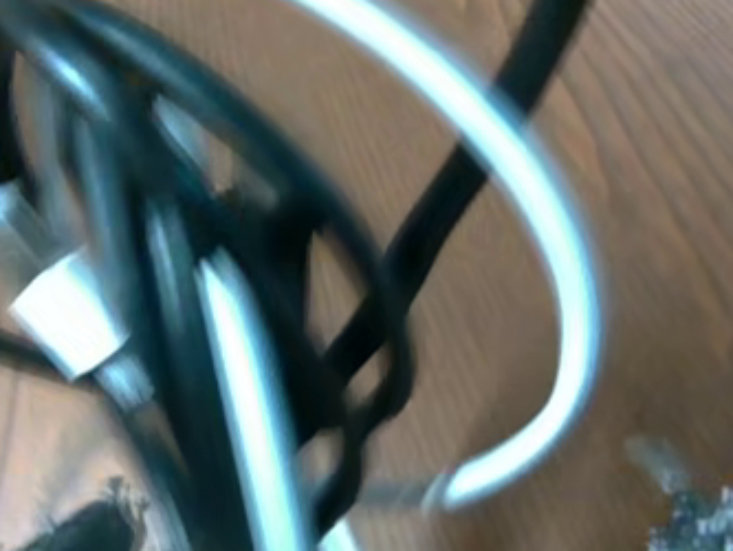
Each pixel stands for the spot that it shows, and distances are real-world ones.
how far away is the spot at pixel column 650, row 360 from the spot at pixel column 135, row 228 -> 8.2 inches
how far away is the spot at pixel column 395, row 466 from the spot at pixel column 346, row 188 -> 5.4 inches
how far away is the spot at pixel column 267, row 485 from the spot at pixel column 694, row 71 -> 12.9 inches
